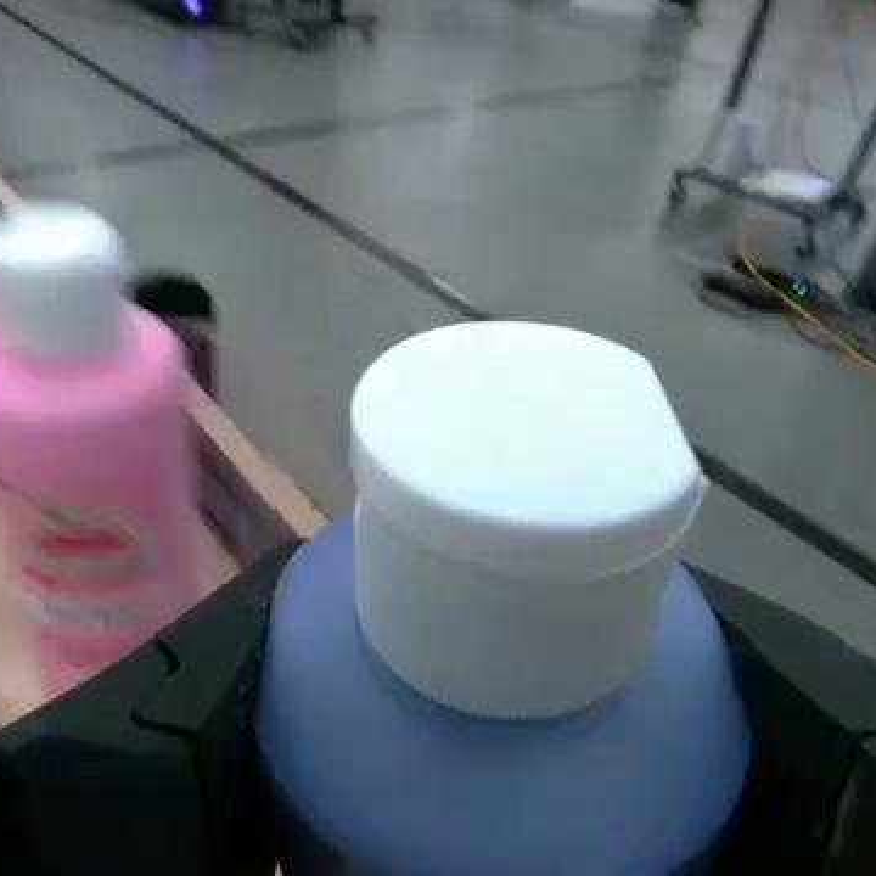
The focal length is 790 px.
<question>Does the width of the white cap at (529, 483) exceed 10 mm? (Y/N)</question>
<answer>Y</answer>
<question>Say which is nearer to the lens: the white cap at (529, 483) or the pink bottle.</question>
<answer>white cap</answer>
